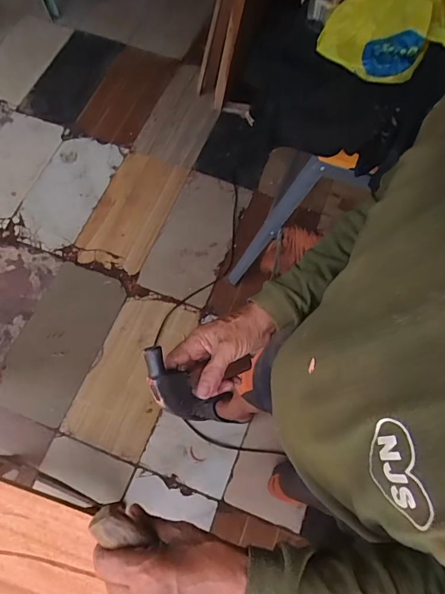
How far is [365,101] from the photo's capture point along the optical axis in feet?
2.615

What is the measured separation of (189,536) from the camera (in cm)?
35.8

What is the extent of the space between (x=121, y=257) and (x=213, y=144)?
678 mm

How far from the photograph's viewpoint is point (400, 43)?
2.478 feet

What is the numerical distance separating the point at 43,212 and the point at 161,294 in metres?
0.638

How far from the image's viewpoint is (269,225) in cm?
132.4

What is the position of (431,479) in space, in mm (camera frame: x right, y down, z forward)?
(130, 113, 249)

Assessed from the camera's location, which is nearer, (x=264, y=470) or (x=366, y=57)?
(x=366, y=57)

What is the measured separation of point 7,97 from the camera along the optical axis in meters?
2.029

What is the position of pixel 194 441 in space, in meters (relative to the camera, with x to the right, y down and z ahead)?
(-0.097, 0.500, 1.378)

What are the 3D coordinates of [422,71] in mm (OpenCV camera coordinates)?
(364, -411, 768)

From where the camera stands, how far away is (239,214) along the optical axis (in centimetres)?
173.7

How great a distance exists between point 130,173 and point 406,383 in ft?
5.713

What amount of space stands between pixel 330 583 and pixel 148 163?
1.781 meters

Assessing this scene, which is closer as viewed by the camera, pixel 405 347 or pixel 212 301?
pixel 405 347

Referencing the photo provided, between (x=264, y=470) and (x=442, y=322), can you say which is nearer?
(x=442, y=322)

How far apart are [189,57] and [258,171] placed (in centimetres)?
77.0

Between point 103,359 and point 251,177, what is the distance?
0.978 metres

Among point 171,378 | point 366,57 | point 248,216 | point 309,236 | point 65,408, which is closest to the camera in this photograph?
point 171,378

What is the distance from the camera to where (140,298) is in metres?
1.582

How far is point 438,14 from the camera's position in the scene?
744 millimetres

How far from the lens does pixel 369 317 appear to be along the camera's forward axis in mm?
318

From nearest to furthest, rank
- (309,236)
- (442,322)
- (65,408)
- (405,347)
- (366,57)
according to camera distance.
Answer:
(442,322) → (405,347) → (366,57) → (309,236) → (65,408)
